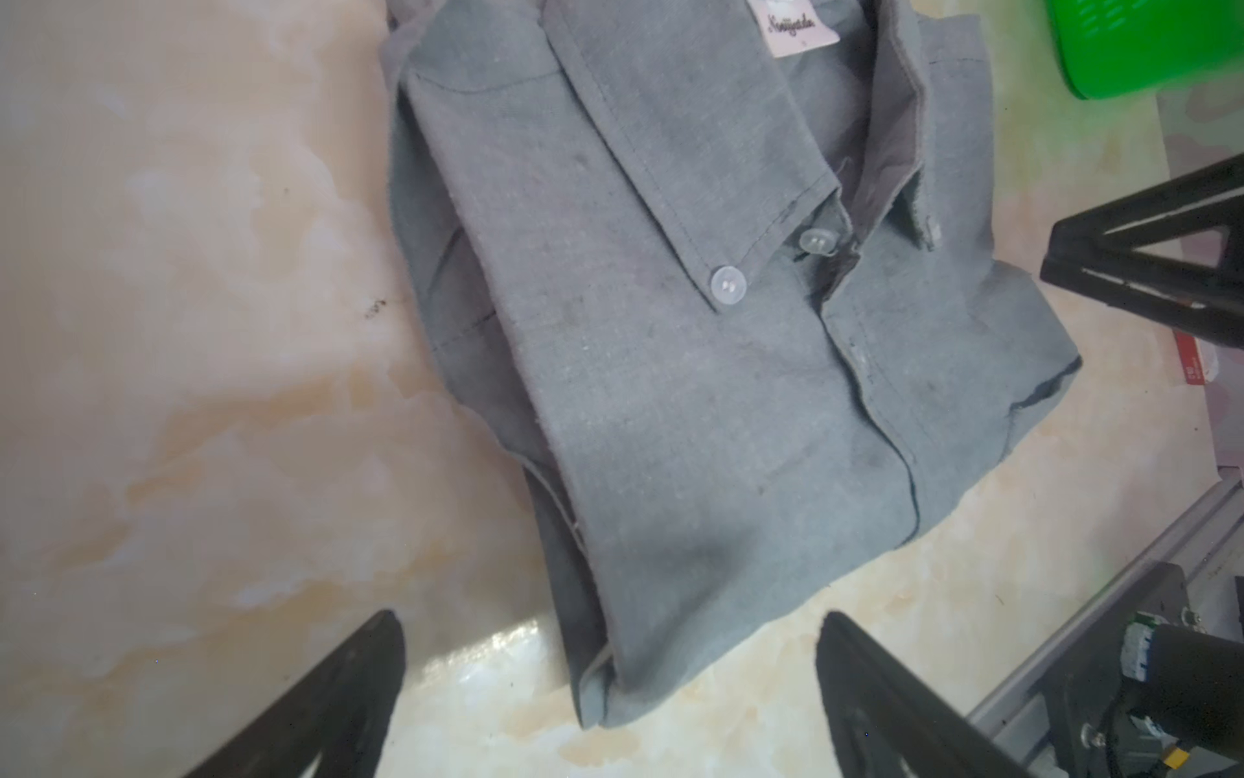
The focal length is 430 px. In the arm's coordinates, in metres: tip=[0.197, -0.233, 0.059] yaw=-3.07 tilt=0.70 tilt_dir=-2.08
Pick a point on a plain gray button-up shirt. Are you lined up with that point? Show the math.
Plain gray button-up shirt: at (749, 398)
Spot straight below the gripper: (534, 572)
Offset right in the picture ≈ 0.057 m
Offset up in the picture ≈ 0.051 m
Picture right, in the arm's axes = (cos(yaw), sin(yaw)) = (cos(-3.07), sin(-3.07)) = (-0.997, -0.072)
Picture up, in the arm's axes = (-sin(yaw), cos(yaw)) = (0.072, -0.997)
Move = offset right × picture right + offset up × picture up = 0.057 × (-0.997, -0.072) + 0.051 × (0.072, -0.997) = (-0.053, -0.055) m
Target = tip + move = (0.197, -0.233) + (-0.053, -0.055) = (0.144, -0.288) m
Length of the move = √((-0.053)² + (-0.055)²) = 0.076 m
Lined up (within 0.02 m)? 0.076 ≥ 0.02, so no
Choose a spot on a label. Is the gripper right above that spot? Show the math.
Label: at (792, 30)
Spot straight below the gripper: (534, 572)
Offset right in the picture ≈ 0.092 m
Offset up in the picture ≈ 0.186 m
Picture right, in the arm's axes = (cos(yaw), sin(yaw)) = (cos(-3.07), sin(-3.07)) = (-0.997, -0.072)
Picture up, in the arm's axes = (-sin(yaw), cos(yaw)) = (0.072, -0.997)
Move = offset right × picture right + offset up × picture up = 0.092 × (-0.997, -0.072) + 0.186 × (0.072, -0.997) = (-0.078, -0.192) m
Target = tip + move = (0.197, -0.233) + (-0.078, -0.192) = (0.119, -0.425) m
Length of the move = √((-0.078)² + (-0.192)²) = 0.207 m
Lined up (within 0.02 m)? 0.207 ≥ 0.02, so no
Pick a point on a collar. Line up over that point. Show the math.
Collar: at (676, 76)
Spot straight below the gripper: (534, 572)
Offset right in the picture ≈ 0.033 m
Offset up in the picture ≈ 0.144 m
Picture right, in the arm's axes = (cos(yaw), sin(yaw)) = (cos(-3.07), sin(-3.07)) = (-0.997, -0.072)
Picture up, in the arm's axes = (-sin(yaw), cos(yaw)) = (0.072, -0.997)
Move = offset right × picture right + offset up × picture up = 0.033 × (-0.997, -0.072) + 0.144 × (0.072, -0.997) = (-0.023, -0.146) m
Target = tip + move = (0.197, -0.233) + (-0.023, -0.146) = (0.174, -0.379) m
Length of the move = √((-0.023)² + (-0.146)²) = 0.148 m
Lined up before moving (within 0.02 m)? 0.148 ≥ 0.02, so no
